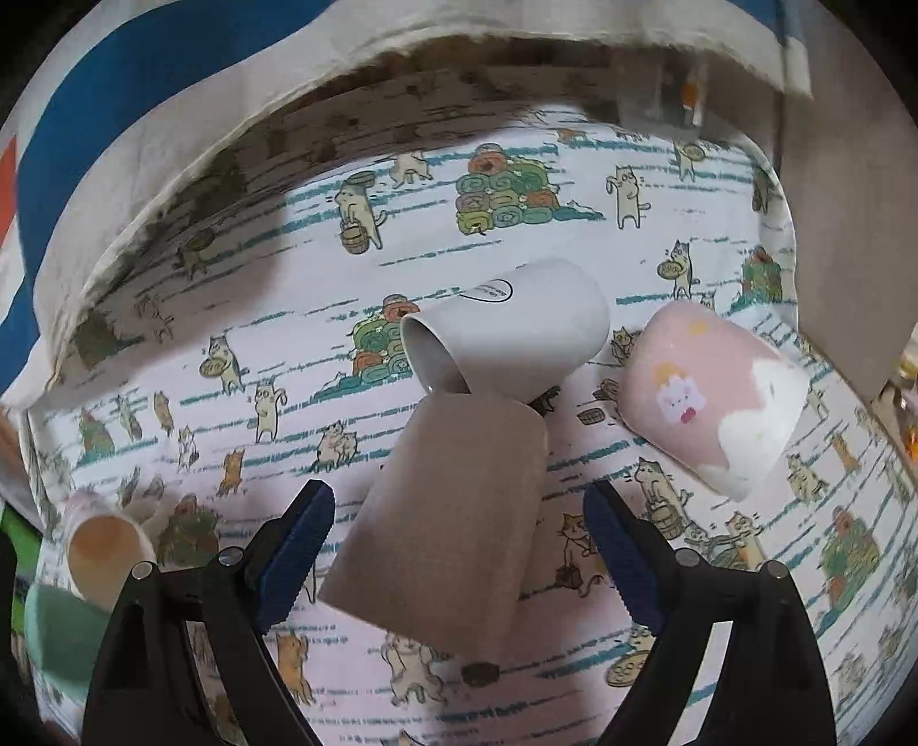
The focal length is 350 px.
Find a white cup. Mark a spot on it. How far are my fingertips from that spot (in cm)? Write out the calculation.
Where the fingertips would meet: pixel (462, 484), depth ~ 12.9 cm
White cup: pixel (517, 327), depth ~ 17.5 cm
Ahead = object depth - fingertip depth = 17.5 - 12.9 = 4.6 cm
Right of the fingertips ~ 2.8 cm
Down from the fingertips ~ -6.7 cm
Straight-line distance = sqrt(ahead**2 + right**2 + down**2) = sqrt(4.6**2 + 2.8**2 + (-6.7)**2) = 8.6 cm
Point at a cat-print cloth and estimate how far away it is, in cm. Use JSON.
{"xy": [517, 161], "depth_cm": 19.8}
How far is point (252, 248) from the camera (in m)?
0.202
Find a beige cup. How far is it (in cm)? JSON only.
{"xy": [454, 517], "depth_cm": 11.1}
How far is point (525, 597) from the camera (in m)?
0.144
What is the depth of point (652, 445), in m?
0.188
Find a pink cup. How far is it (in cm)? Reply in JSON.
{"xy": [712, 402], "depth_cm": 12.8}
